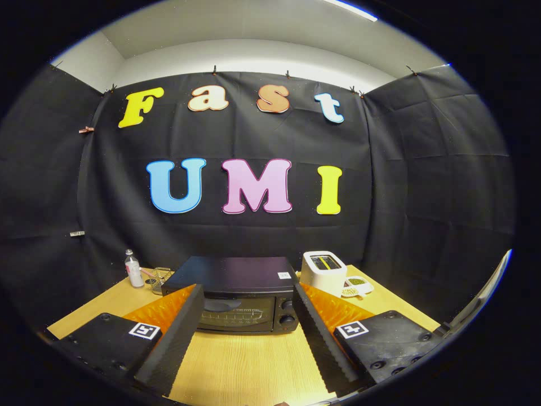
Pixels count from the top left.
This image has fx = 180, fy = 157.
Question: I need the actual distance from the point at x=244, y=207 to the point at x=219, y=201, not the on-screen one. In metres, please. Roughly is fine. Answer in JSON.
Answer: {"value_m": 0.13}

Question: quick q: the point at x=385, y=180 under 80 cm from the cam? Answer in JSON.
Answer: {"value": false}

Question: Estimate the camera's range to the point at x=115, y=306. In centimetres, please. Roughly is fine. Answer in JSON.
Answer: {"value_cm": 36}

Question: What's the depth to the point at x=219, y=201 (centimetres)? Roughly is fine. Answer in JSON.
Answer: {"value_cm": 91}

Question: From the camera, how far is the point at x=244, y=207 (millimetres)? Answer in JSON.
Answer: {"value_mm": 938}

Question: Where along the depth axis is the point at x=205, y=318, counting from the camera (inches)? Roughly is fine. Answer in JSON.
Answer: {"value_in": 13}

